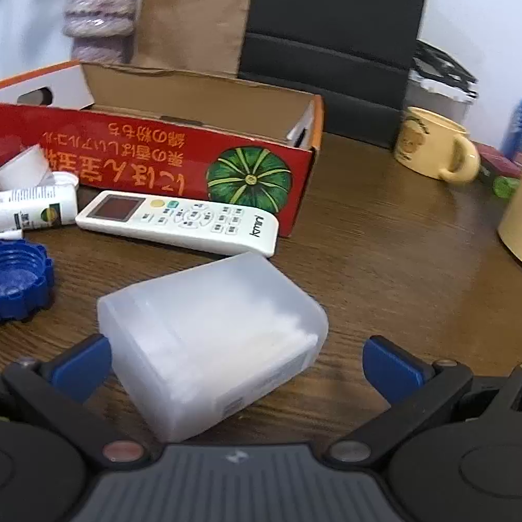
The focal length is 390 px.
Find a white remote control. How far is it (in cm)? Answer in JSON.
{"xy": [195, 224], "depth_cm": 23.9}
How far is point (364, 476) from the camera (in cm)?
4.9
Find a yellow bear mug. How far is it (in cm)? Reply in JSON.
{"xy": [435, 147], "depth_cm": 45.1}
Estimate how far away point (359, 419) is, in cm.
16.3
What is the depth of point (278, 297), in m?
0.164
